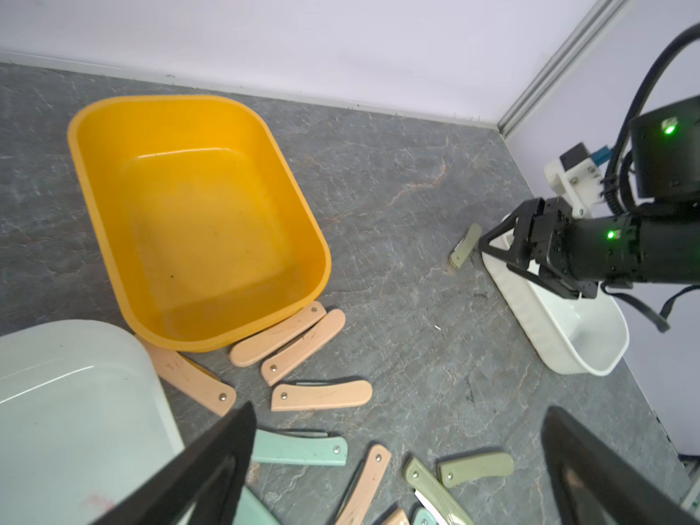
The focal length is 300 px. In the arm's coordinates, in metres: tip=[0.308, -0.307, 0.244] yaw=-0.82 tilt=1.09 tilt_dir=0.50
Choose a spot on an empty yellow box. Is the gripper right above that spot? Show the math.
Empty yellow box: pixel (102, 204)
Where the gripper would land: (286, 445)
Offset right in the picture ≈ -0.186 m
Offset up in the picture ≈ 0.161 m
Picture right, in the arm's axes = (cos(yaw), sin(yaw)) = (cos(-0.82), sin(-0.82)) = (0.682, -0.731)
Picture up, in the arm's axes = (-sin(yaw), cos(yaw)) = (0.731, 0.682)
Move = offset right · picture right + offset up · picture up = -0.186 · (0.682, -0.731) + 0.161 · (0.731, 0.682) = (-0.009, 0.246) m
Target = tip + move = (0.308, -0.307) + (-0.009, 0.246) = (0.299, -0.061) m
Length of the move = √((-0.009)² + 0.246²) = 0.246 m
Lined up (within 0.02 m)? 0.246 ≥ 0.02, so no
